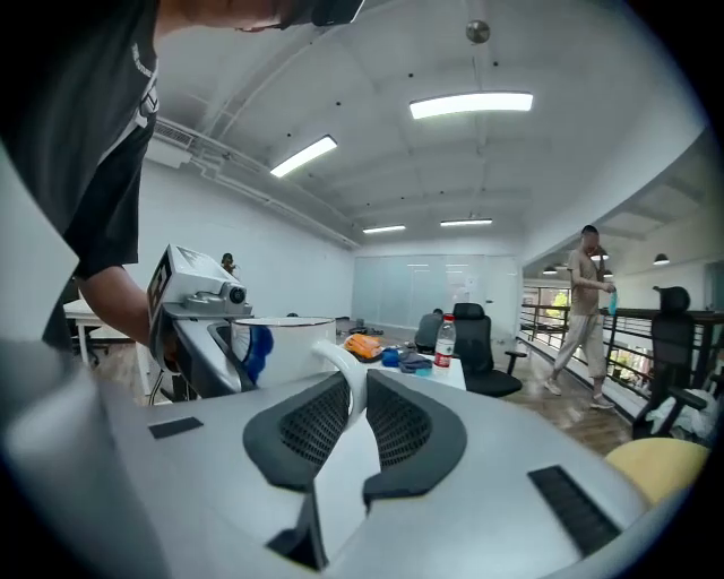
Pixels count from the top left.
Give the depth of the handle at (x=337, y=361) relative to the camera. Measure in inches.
about 4 in

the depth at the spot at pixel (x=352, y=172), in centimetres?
about 363 cm

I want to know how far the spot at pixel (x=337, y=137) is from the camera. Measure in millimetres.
about 2558 mm

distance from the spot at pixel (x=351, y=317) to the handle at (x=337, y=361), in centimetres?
about 638 cm

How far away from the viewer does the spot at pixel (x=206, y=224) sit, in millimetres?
about 2503 mm

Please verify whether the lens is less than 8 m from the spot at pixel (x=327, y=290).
yes

